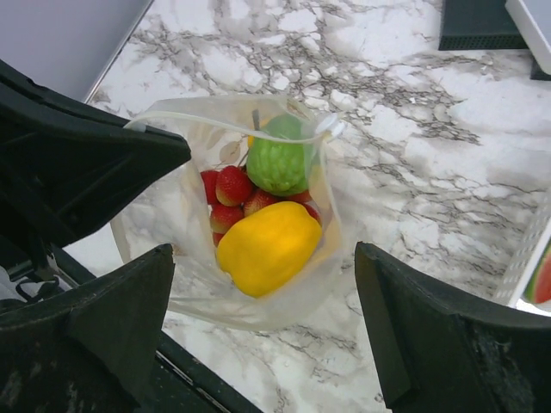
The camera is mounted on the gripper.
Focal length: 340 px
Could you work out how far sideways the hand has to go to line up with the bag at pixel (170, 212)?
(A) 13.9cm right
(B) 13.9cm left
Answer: (B)
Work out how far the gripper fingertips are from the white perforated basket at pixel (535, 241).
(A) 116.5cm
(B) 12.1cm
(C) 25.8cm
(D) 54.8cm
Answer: (C)
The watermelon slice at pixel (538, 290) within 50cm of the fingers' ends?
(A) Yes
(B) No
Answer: (A)
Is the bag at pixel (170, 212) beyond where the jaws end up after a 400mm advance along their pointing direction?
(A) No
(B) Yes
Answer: (A)
